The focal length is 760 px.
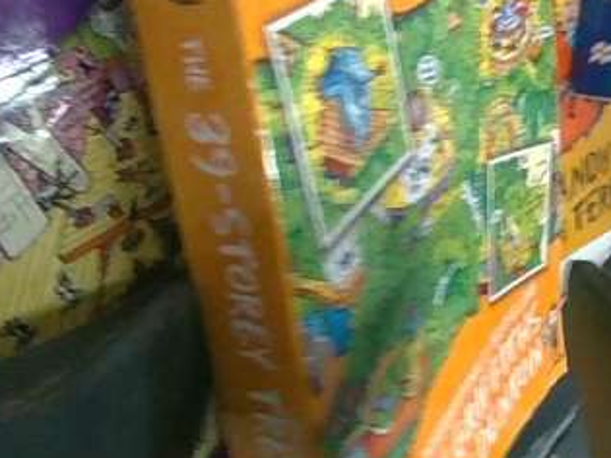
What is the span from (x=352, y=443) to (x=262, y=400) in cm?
2.1

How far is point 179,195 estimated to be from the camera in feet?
0.424

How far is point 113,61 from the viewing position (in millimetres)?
129

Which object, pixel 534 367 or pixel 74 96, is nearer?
pixel 74 96

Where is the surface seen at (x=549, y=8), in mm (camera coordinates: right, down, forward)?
(66, -59, 195)

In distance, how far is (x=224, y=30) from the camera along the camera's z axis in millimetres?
113

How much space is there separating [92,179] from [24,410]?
0.184 ft

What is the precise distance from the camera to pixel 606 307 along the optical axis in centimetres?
11.1

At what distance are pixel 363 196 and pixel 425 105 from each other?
27 millimetres

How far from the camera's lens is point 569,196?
24.1 centimetres

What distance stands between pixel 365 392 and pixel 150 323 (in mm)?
50

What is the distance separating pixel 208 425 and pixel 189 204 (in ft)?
0.184

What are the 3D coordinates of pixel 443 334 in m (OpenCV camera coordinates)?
(0.032, 0.024, 0.173)

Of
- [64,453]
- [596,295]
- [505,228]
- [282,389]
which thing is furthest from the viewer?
[505,228]

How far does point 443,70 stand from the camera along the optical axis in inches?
6.23

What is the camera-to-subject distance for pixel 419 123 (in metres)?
0.154

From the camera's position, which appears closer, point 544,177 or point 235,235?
point 235,235

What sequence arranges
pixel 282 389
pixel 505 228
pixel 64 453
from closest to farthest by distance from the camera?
pixel 64 453 → pixel 282 389 → pixel 505 228

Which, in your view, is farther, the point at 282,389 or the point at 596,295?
the point at 282,389

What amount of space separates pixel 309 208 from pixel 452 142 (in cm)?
5.0

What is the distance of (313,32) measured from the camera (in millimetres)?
125

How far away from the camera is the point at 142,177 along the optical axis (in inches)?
5.46

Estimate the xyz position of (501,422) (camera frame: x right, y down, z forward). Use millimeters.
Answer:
(54, 53, 206)
